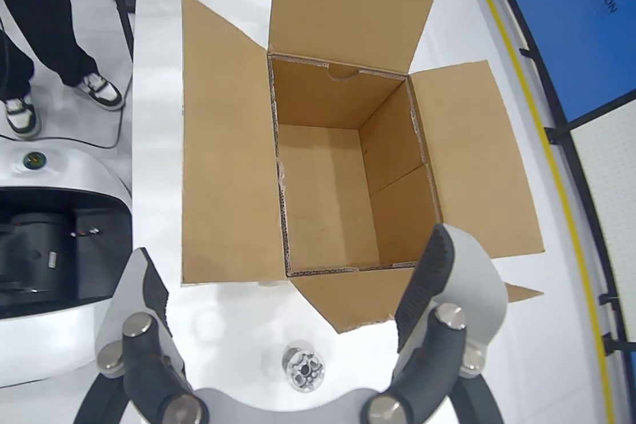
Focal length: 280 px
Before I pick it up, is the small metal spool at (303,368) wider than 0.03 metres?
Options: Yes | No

Yes

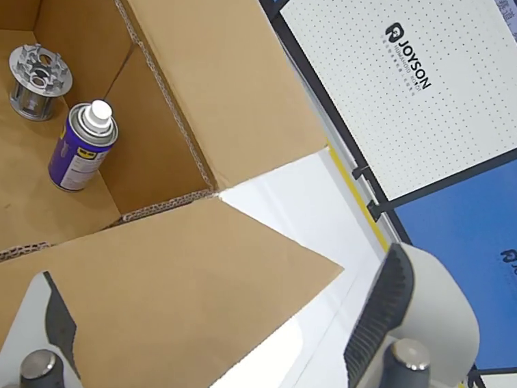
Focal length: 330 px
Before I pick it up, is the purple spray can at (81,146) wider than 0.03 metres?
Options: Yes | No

Yes

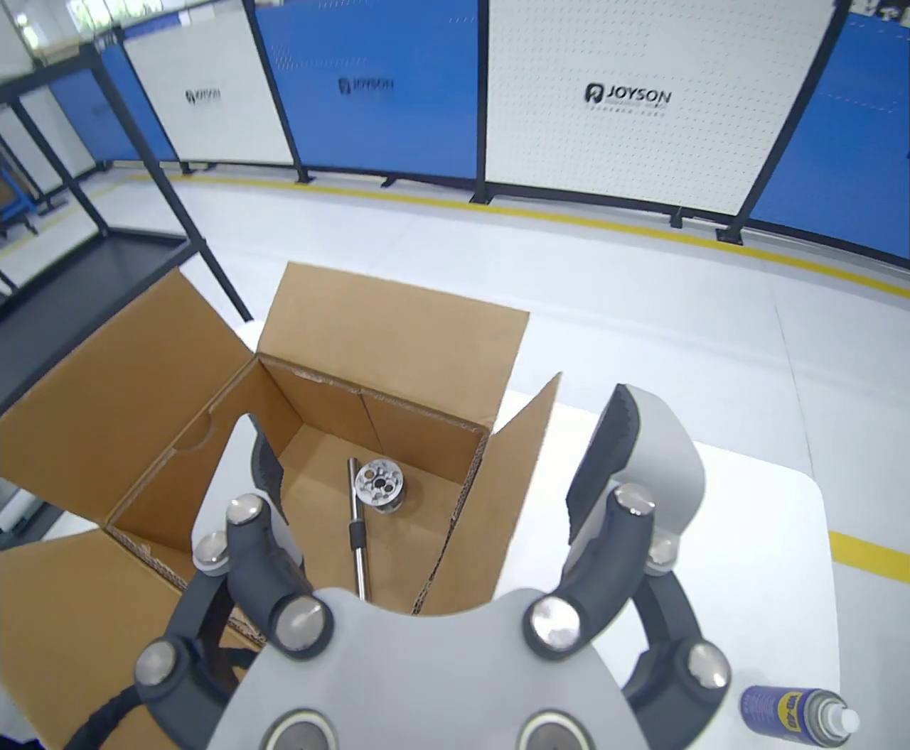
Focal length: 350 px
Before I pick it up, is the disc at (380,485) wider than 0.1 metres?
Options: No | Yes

No

